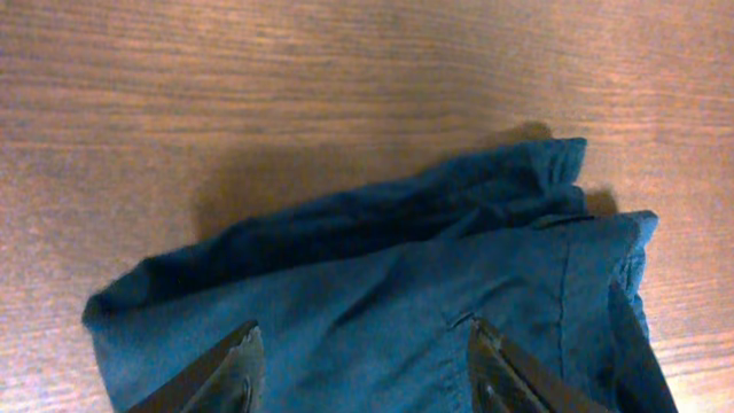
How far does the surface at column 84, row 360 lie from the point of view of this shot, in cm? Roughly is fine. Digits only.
15

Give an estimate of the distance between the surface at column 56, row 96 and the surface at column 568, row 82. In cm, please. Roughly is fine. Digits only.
26

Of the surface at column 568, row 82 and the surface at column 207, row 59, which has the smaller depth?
surface at column 207, row 59

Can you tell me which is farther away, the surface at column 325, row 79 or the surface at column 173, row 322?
surface at column 325, row 79

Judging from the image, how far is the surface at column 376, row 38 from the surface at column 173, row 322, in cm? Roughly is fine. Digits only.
16

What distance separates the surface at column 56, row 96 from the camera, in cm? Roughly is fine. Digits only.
15

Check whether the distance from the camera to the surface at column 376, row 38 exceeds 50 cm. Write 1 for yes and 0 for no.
0

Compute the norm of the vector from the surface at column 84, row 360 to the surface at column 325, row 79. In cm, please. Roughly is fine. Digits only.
16

